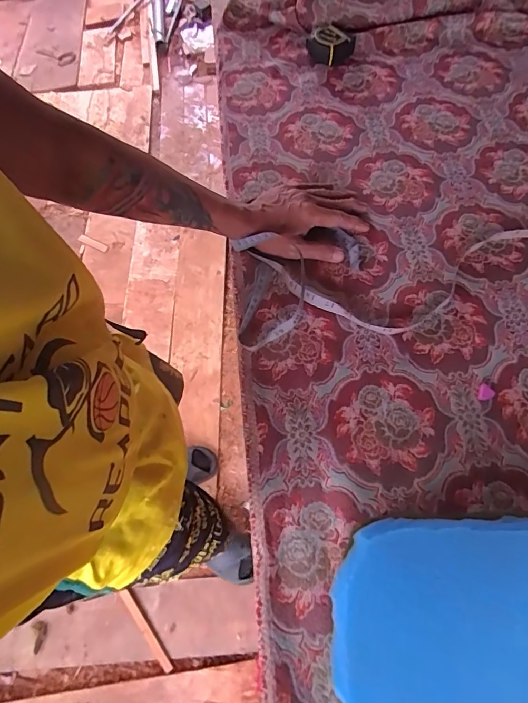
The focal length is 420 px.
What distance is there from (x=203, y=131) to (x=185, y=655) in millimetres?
1864

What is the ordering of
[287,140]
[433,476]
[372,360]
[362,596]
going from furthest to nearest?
[287,140], [372,360], [433,476], [362,596]

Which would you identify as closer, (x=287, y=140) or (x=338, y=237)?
(x=338, y=237)

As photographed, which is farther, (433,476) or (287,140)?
(287,140)

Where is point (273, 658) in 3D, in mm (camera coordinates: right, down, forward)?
(10, 265, 378)

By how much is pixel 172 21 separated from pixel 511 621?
2.769 metres

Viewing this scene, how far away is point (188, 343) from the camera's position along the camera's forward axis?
56.06 inches

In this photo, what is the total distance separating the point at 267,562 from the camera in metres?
0.407

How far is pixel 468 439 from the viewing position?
0.447 metres

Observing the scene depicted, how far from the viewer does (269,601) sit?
15.59 inches

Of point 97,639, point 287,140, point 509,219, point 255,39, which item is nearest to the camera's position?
point 509,219

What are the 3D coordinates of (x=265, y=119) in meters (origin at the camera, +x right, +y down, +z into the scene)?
(0.004, -0.375, 0.654)

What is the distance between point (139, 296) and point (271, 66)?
971 mm

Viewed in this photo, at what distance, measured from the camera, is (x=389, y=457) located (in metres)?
0.443

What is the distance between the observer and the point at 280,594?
40.0cm

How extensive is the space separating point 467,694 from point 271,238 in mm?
463

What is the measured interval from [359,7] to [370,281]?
0.558m

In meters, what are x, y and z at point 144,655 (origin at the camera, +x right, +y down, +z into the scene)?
(-0.292, 0.749, 1.091)

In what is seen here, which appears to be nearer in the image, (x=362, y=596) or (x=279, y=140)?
(x=362, y=596)

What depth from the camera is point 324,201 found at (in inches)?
21.29

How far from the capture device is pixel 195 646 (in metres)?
1.090

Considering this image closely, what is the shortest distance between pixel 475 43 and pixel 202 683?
1493mm

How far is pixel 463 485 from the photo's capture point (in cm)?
43.1
